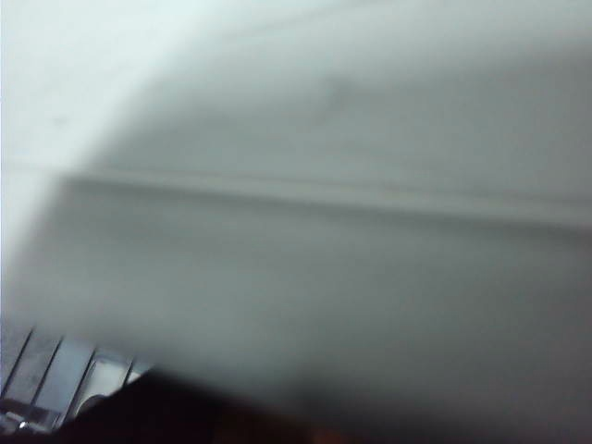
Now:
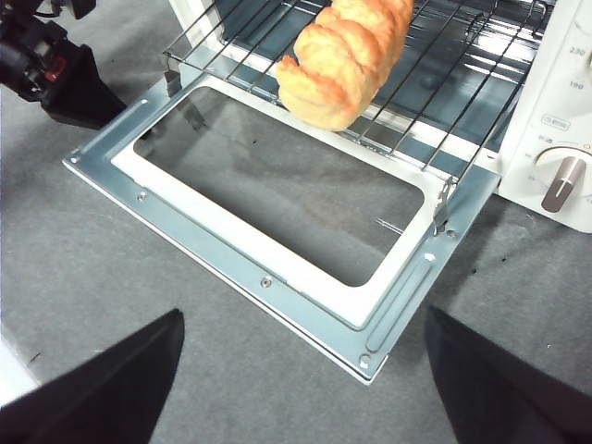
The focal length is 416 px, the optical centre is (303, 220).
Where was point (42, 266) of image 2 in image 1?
out of view
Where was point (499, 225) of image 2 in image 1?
out of view
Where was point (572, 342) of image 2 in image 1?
out of view
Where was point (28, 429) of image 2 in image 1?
on the gripper
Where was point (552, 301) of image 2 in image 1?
out of view
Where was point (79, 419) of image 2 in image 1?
on the gripper
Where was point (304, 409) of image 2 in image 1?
out of view
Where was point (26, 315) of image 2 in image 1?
out of view
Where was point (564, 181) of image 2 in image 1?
out of view
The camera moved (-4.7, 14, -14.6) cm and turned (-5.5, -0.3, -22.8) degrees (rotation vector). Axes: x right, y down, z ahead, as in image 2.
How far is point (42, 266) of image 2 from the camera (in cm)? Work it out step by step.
Same point in image 1: out of view, so can't triangulate
Estimated depth ≈ 36.1 cm
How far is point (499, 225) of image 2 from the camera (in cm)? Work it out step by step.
Same point in image 1: out of view, so can't triangulate
Estimated depth ≈ 30.9 cm
